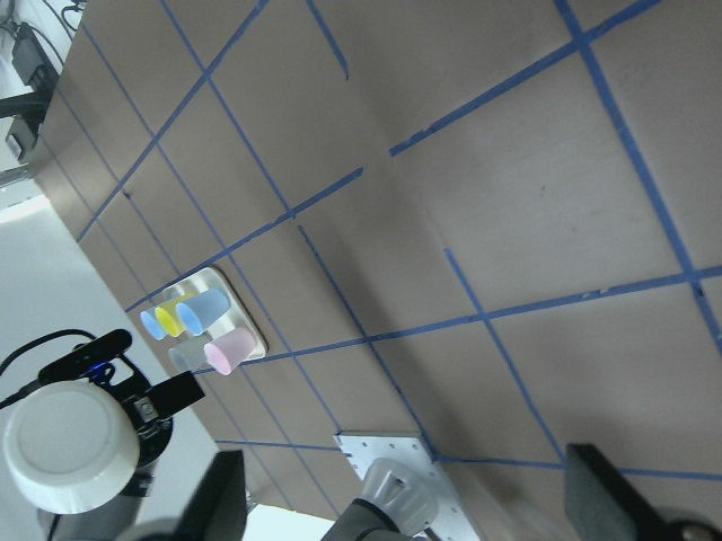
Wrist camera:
The estimated depth of the surface at (x=382, y=113) from the camera is sixty-two centimetres.
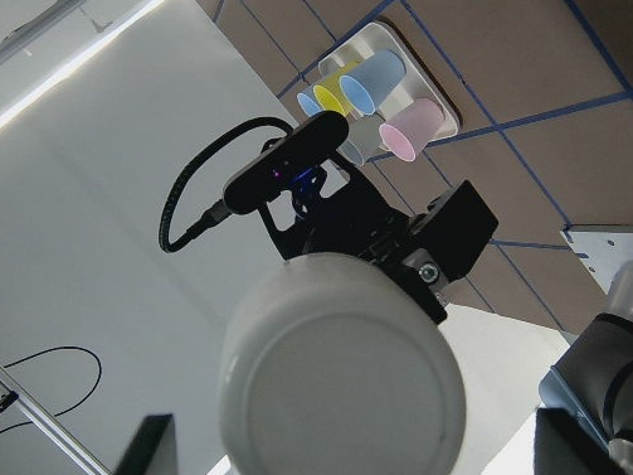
The estimated depth of the surface at (x=573, y=347) from the camera is seventy-nine centimetres.
